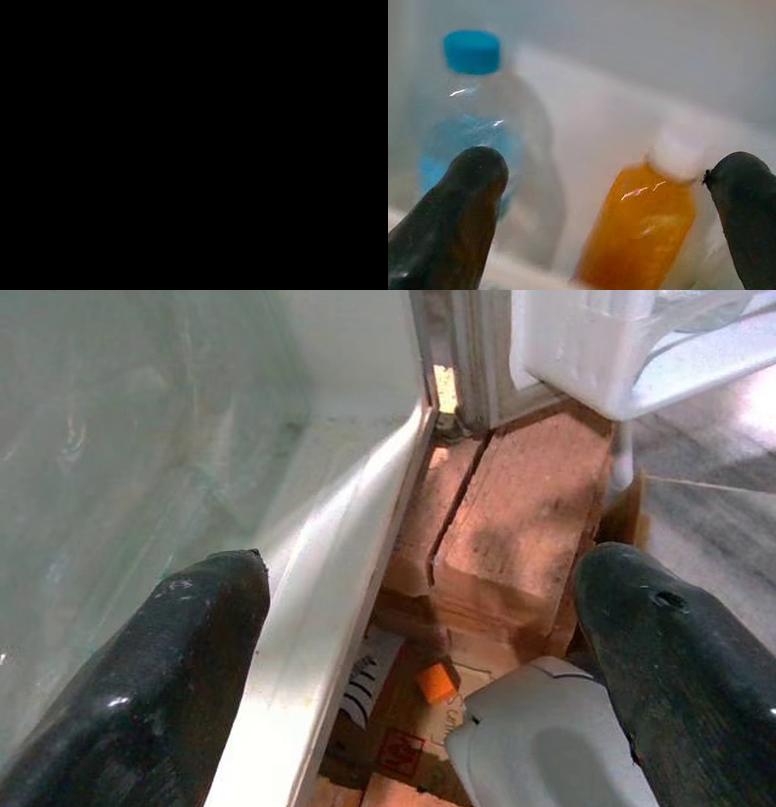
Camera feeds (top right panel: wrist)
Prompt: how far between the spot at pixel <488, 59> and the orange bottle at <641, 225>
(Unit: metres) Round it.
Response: 0.12 m or so.

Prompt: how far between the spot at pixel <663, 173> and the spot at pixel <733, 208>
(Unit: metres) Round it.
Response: 0.08 m or so.

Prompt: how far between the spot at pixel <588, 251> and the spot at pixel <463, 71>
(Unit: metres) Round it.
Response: 0.13 m or so.

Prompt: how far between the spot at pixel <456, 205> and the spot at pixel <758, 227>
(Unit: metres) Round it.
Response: 0.07 m or so.

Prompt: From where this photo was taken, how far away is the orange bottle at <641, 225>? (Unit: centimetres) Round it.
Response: I'd say 17 cm.

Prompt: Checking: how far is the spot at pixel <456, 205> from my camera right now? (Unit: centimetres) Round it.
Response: Somewhere near 7 cm.

